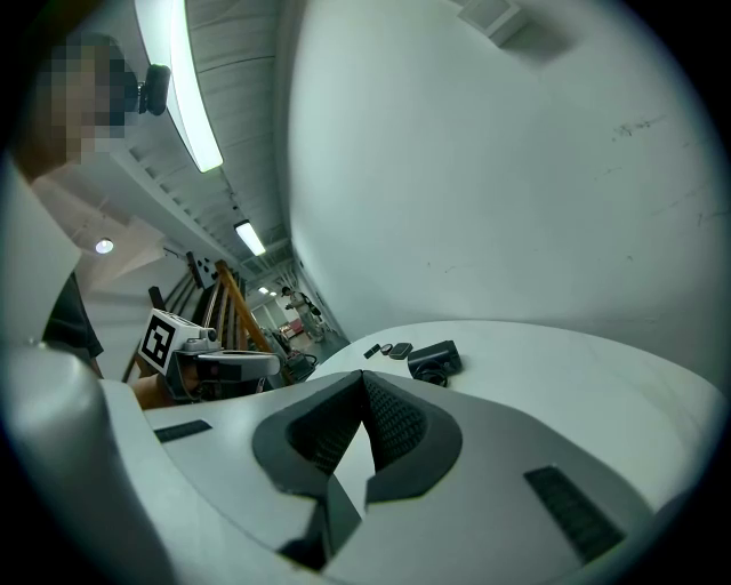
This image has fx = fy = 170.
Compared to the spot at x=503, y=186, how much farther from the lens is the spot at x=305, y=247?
The spot at x=305, y=247 is 188.9 cm farther back.

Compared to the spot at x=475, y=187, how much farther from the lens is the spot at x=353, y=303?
The spot at x=353, y=303 is 125.8 cm farther back.

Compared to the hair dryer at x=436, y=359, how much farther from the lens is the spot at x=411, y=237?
The spot at x=411, y=237 is 20.6 cm farther back.

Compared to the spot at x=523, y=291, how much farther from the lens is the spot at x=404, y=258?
The spot at x=404, y=258 is 33.0 cm farther back.

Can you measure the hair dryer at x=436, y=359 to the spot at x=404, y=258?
I get 40.7 cm.

